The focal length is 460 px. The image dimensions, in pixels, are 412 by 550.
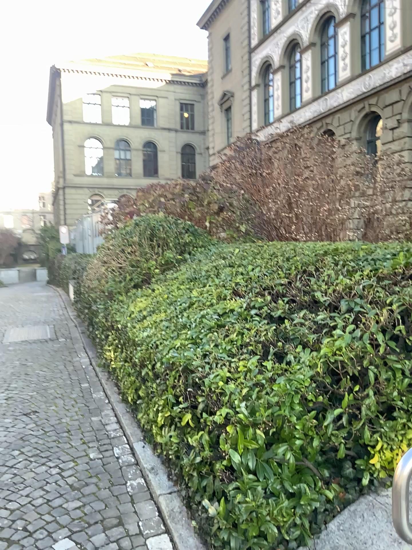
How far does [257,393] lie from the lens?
222 centimetres

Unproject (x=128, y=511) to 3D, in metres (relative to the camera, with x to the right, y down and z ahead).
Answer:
(-0.45, 1.43, 2.70)

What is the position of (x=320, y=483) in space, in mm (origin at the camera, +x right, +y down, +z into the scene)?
(552, 1032, 2199)

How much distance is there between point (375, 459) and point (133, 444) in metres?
2.00

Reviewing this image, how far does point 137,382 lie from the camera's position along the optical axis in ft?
12.7

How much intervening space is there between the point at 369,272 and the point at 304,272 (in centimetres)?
58

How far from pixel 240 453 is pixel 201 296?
6.43 feet

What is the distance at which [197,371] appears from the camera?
273 centimetres

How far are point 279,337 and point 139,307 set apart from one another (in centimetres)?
249

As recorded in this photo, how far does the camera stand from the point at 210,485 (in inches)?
95.2

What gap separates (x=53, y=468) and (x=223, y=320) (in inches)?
63.3

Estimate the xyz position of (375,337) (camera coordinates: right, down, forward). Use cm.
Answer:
(88, 35, 235)

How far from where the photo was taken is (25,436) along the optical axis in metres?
3.81

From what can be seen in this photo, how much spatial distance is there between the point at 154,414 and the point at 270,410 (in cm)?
138

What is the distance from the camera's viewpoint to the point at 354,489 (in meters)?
2.27

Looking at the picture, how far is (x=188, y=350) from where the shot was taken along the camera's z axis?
306 centimetres

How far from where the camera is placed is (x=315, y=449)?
2.13 metres

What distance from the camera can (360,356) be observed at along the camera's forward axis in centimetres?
233
